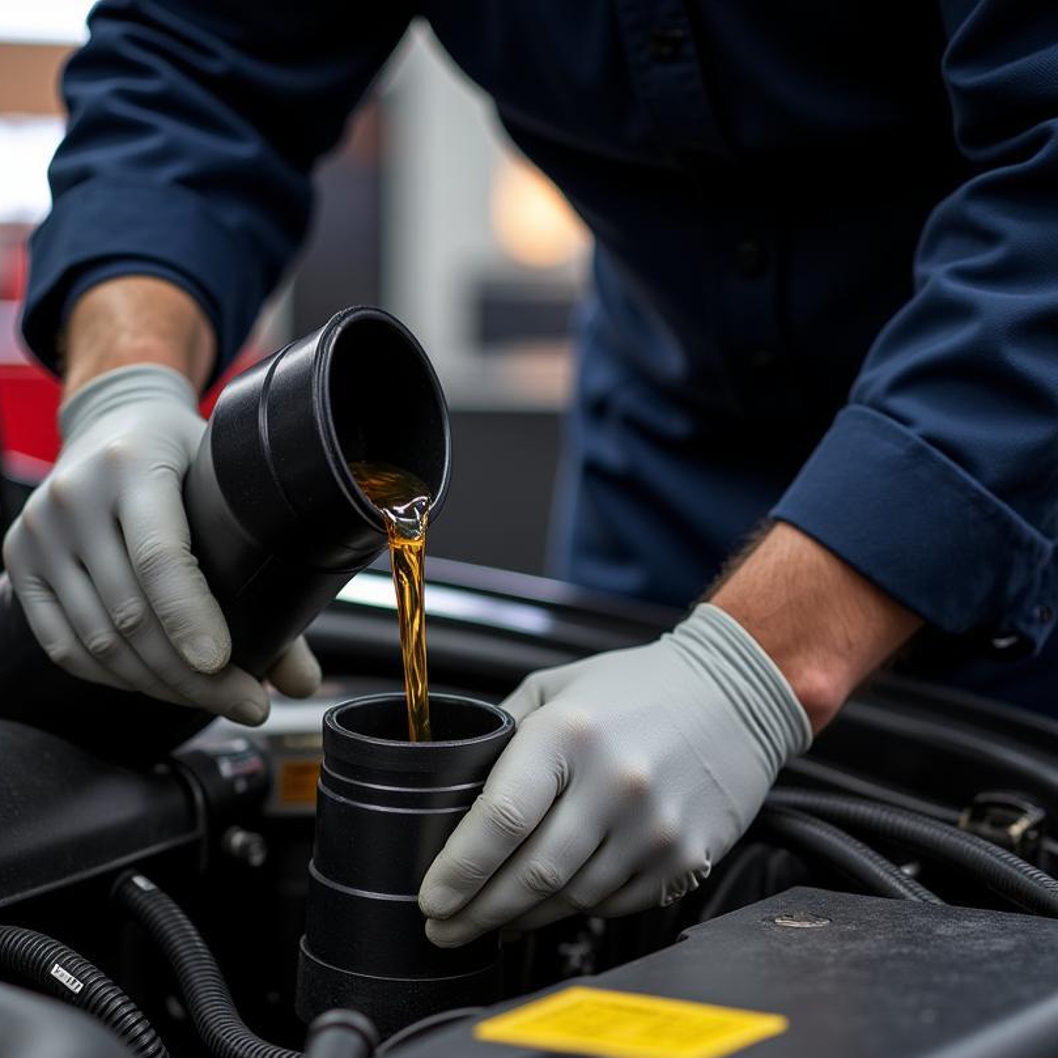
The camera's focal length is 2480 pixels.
The shirt cuff at (140,247) is roughly five inches across.
The real-world width of the white latex glove at (619,784) is close to four inches.
The real-world distance between the black cable at (79,993) and the white latex glove at (619,784) is approximately nine inches.
